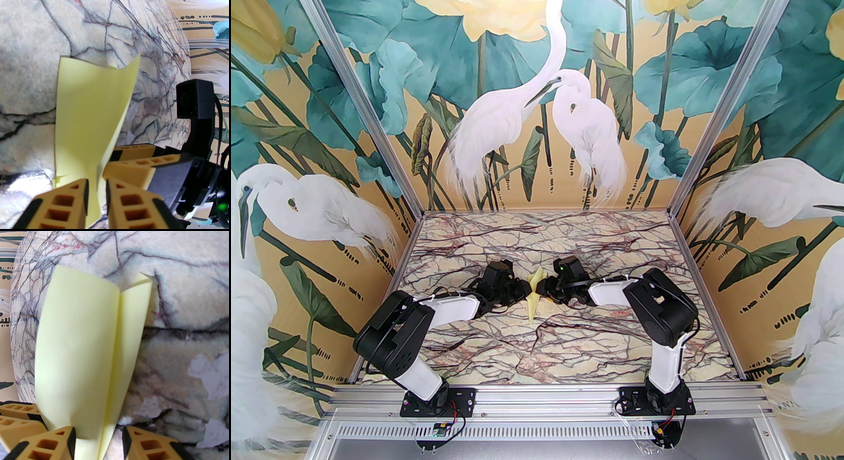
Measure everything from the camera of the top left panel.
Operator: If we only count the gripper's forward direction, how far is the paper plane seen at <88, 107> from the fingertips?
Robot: 62 millimetres.
